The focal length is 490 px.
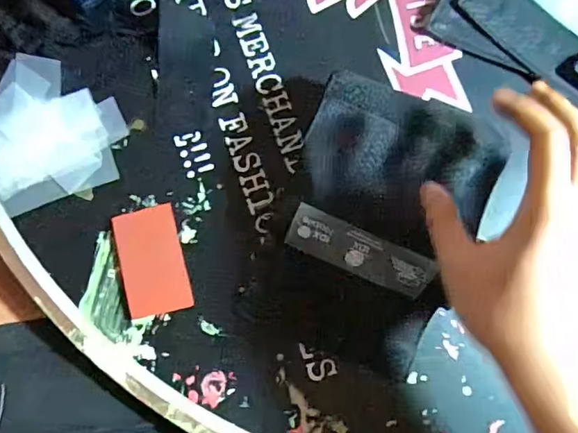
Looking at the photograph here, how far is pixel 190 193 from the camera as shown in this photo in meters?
0.41

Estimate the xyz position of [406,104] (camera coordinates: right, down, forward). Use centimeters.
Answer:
(8.8, -8.5, 37.7)

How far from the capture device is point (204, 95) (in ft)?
1.38

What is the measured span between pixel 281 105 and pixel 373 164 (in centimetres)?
10.5

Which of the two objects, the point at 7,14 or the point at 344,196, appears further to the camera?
the point at 7,14

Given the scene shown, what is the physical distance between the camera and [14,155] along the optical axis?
1.326 feet

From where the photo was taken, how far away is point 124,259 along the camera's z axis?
1.285 ft

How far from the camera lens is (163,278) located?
1.296ft

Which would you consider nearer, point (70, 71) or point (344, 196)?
point (344, 196)

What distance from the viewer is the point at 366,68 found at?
1.416ft

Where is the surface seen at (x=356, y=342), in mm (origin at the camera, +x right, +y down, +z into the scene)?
(52, 99, 391)

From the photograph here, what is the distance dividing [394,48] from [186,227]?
238 millimetres

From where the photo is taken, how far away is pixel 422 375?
38.8 cm

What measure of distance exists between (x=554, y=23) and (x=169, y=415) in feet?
1.47

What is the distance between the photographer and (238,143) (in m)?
0.41

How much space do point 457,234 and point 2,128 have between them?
0.37 m

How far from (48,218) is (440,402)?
13.71 inches

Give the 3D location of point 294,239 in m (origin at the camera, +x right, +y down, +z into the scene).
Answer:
(0.004, 0.018, 0.374)

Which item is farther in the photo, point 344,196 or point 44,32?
point 44,32

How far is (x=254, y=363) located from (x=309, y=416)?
0.06m

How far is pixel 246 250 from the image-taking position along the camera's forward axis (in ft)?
1.31
